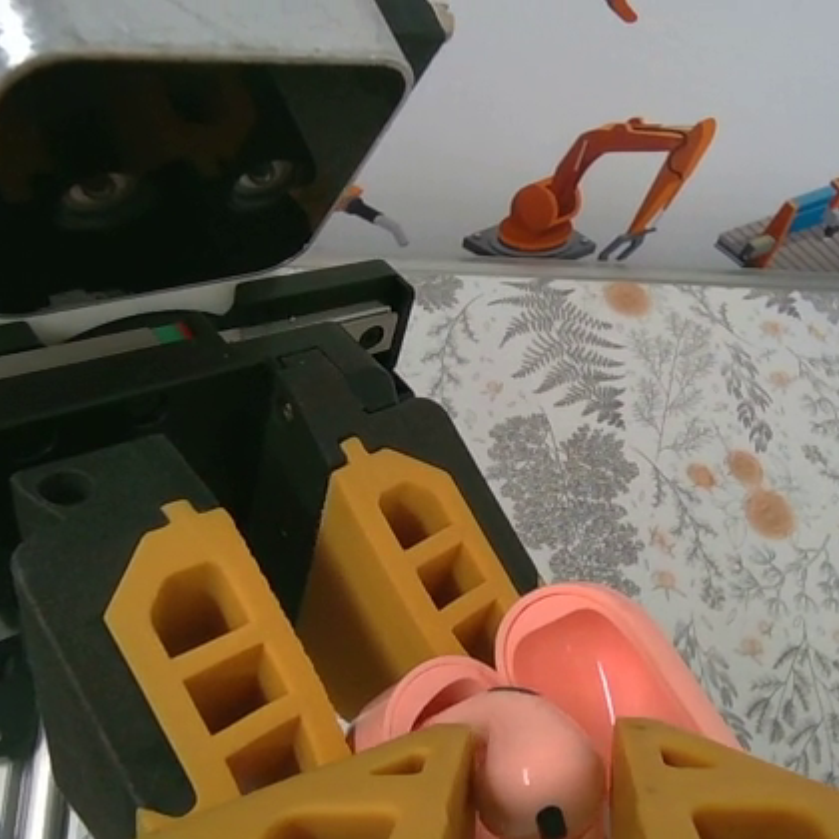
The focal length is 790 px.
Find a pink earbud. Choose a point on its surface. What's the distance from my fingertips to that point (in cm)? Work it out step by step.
Where the fingertips would meet: pixel (542, 760), depth ≈ 9.4 cm
Pink earbud: pixel (542, 776), depth ≈ 8.5 cm
Ahead = object depth - fingertip depth = 8.5 - 9.4 = -0.9 cm
Right of the fingertips ≈ 0.0 cm
Down from the fingertips ≈ -0.2 cm
Total distance = sqrt(ahead^2 + right^2 + down^2) = sqrt((-0.9)^2 + 0.0^2 + (-0.2)^2) = 0.9 cm
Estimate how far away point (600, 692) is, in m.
0.106
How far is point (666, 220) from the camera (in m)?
0.725
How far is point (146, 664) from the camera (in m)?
0.094
